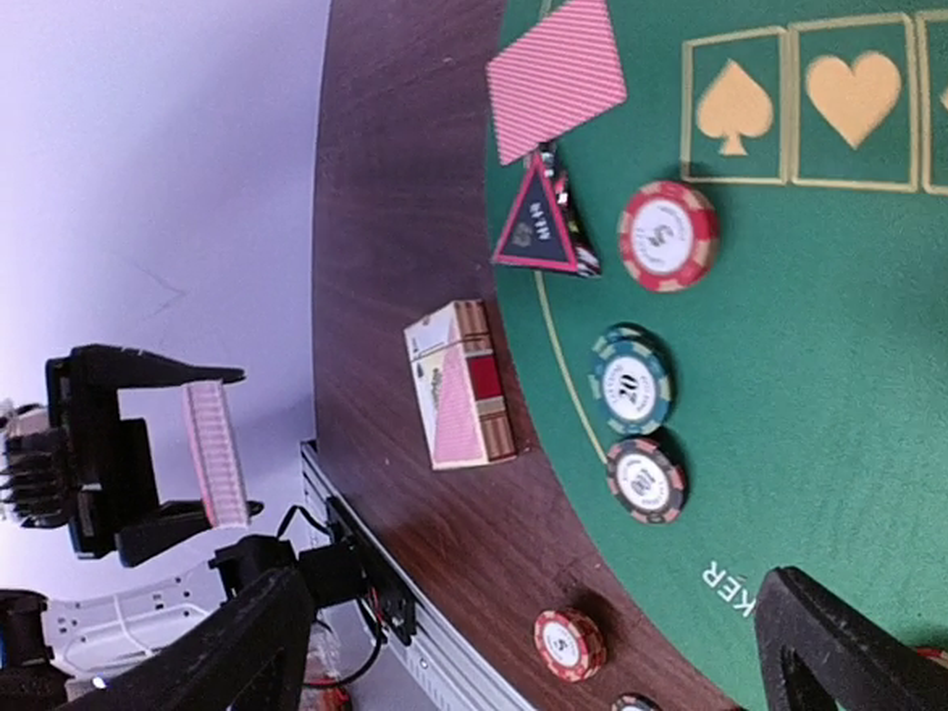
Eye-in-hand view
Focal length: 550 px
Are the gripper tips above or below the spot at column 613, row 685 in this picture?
Above
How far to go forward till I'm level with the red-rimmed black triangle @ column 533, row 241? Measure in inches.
Approximately 7.2 in
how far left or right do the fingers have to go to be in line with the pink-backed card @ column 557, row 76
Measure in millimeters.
Right: 13 mm
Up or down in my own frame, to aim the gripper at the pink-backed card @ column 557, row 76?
Up
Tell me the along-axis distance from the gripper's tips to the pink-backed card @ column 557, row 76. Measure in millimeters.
Approximately 206 mm
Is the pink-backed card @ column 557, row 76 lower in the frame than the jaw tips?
No
